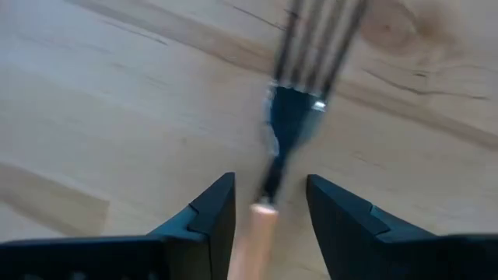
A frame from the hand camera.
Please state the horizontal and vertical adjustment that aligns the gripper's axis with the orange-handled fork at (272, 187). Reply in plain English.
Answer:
Needs 0.1 inches to the left and 0.1 inches down to point at the orange-handled fork at (272, 187).
